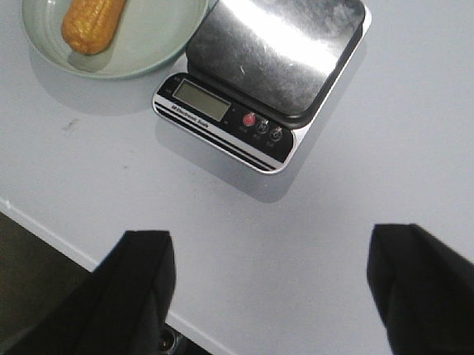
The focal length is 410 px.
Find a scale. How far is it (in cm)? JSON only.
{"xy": [252, 80], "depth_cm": 37.5}
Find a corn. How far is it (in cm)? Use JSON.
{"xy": [91, 21], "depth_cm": 39.3}
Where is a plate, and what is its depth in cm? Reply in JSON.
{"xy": [166, 7], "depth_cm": 44.1}
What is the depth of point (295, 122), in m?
0.37
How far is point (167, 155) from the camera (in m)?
0.39
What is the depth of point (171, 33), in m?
0.43
